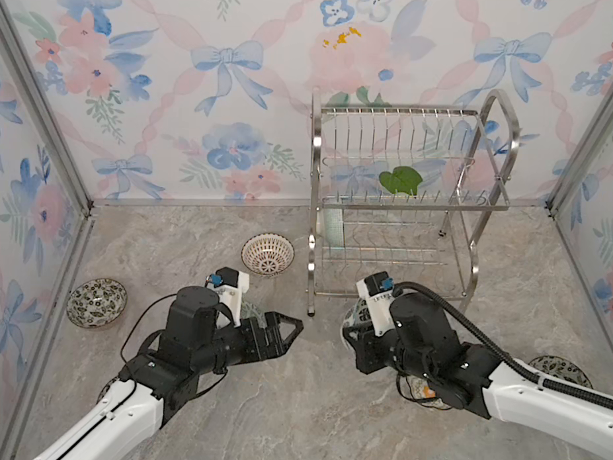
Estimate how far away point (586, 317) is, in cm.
103.3
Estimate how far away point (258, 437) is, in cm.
87.0
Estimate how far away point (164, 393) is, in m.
0.576
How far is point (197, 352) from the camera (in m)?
0.667
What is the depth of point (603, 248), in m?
1.092
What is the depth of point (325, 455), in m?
0.853
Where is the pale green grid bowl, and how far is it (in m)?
(332, 222), 1.030 m
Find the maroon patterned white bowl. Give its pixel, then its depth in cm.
(268, 254), 110.4 cm
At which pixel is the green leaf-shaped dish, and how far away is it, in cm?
(403, 181), 88.0 cm
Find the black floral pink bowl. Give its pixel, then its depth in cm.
(98, 300), 102.6 cm
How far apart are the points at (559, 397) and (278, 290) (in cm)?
62.9
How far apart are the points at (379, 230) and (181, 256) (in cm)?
46.7
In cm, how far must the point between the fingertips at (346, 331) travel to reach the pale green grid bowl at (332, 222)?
27.0
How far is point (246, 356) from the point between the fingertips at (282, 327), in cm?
10.5
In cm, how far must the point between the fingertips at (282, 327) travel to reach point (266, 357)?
10.5
